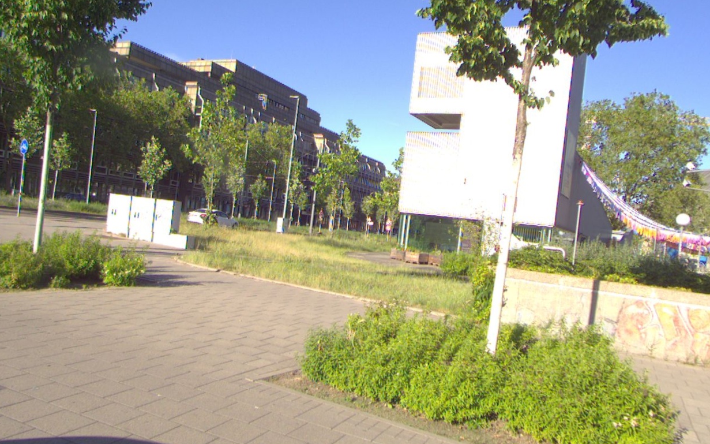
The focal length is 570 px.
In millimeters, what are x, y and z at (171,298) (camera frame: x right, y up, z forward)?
(-2633, -1050, 8076)

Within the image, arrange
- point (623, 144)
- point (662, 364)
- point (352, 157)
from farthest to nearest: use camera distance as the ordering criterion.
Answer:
point (623, 144), point (352, 157), point (662, 364)

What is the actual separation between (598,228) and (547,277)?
45368 mm

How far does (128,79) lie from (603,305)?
8.22 m

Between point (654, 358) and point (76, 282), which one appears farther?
point (76, 282)

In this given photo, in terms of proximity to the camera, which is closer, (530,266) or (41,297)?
(41,297)

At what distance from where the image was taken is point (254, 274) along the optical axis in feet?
38.3

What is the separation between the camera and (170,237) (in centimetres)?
1866

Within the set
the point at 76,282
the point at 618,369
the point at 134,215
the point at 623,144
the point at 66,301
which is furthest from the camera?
the point at 623,144

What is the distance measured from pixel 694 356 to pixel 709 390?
153 centimetres

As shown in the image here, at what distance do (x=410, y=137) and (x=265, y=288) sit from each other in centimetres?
2724

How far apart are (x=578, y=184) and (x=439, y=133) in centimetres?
1007

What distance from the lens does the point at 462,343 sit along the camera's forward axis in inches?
235

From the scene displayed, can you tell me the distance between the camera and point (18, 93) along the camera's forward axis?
57.3m

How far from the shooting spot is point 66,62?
8.82 m

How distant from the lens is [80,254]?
847cm

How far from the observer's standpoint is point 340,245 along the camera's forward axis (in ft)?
111

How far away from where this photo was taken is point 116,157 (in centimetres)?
6982

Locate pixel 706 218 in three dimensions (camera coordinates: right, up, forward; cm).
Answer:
(4141, 38, 6788)

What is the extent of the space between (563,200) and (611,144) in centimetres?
4224

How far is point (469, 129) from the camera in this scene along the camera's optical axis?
112 feet

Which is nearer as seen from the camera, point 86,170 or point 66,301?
point 66,301

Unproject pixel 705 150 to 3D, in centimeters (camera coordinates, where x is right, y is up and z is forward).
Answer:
(4300, 845, 7085)
